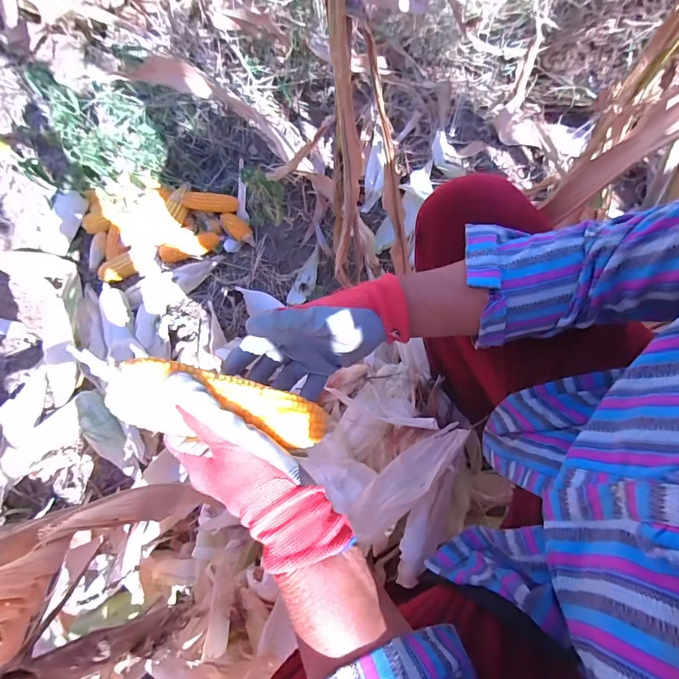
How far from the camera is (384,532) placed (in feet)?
1.503

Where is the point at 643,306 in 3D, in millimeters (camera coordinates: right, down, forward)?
(246, -27, 316)

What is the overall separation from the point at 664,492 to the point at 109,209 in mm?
1134

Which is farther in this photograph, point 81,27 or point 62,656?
point 81,27

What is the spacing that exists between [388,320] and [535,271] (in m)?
0.137

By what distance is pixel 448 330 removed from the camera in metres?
0.380

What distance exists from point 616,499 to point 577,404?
135mm

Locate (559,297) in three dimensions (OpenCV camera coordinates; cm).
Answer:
(19.6, -3.7, 34.8)

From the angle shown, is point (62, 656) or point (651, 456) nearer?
point (651, 456)

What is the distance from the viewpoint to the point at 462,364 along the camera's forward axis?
0.553m

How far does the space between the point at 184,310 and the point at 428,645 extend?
81.9 centimetres

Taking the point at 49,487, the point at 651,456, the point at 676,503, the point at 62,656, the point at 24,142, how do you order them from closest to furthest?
the point at 676,503
the point at 651,456
the point at 62,656
the point at 49,487
the point at 24,142

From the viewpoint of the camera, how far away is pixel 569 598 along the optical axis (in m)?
0.264

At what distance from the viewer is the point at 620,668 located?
0.199 metres

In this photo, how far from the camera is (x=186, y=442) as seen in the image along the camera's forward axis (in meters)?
0.279

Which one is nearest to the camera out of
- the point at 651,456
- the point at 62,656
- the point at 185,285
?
the point at 651,456

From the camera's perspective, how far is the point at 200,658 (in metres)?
0.479

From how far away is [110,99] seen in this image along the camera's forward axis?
1.015m

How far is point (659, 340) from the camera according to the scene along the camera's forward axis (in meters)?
0.269

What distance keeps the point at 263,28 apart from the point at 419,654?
1155mm

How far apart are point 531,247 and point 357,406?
0.324 metres

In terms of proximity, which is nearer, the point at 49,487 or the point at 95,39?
the point at 49,487

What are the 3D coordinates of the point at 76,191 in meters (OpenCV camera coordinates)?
(-0.667, -0.377, 0.991)
